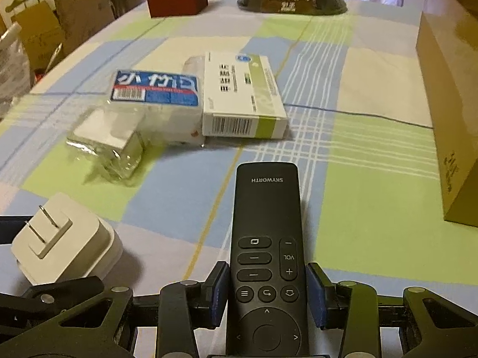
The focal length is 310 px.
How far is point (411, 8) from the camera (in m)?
1.04
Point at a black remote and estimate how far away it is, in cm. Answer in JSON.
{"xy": [267, 323], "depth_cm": 12.4}
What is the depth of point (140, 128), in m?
0.25
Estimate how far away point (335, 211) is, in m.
0.22
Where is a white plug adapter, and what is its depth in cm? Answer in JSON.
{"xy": [65, 242], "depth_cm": 15.1}
